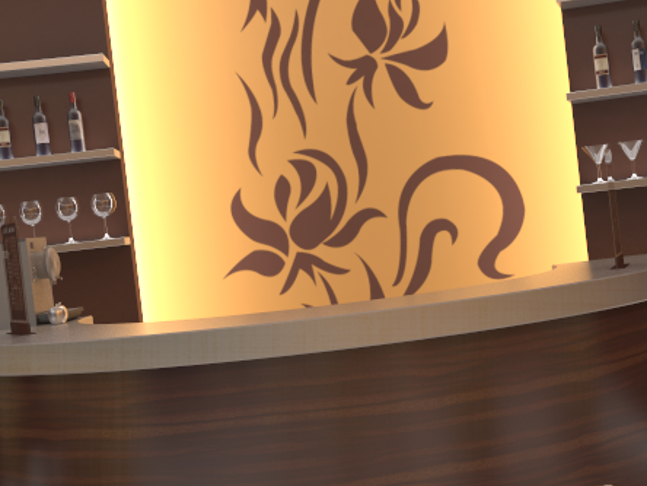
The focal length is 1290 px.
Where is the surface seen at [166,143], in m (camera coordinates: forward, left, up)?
(7.12, 0.86, 0.54)

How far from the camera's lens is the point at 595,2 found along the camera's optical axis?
595 cm

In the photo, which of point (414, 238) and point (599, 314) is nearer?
point (599, 314)

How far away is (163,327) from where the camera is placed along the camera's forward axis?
404 cm

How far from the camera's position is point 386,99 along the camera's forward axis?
6.95 m

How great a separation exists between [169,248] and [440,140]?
1598 mm

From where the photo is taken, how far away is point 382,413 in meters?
3.77

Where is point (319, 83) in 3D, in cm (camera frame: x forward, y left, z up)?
(699, 2, 86)

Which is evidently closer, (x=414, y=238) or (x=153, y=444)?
(x=153, y=444)

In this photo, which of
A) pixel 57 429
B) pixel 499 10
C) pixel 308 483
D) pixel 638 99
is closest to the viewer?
pixel 308 483

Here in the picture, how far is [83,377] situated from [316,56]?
11.2ft

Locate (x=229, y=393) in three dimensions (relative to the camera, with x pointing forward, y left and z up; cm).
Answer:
(379, 28, -44)

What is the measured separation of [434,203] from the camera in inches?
273

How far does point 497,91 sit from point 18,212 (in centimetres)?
256

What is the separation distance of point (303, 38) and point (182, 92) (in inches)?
28.6

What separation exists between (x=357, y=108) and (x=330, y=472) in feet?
11.5

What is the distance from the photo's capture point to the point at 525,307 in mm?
3846

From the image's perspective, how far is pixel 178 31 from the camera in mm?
7090

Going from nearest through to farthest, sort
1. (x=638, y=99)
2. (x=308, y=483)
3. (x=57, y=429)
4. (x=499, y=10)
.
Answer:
(x=308, y=483)
(x=57, y=429)
(x=638, y=99)
(x=499, y=10)

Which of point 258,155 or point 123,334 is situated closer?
point 123,334

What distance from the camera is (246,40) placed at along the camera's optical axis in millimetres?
7039

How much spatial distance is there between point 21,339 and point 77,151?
206 cm

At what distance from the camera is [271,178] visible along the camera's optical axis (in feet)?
23.1
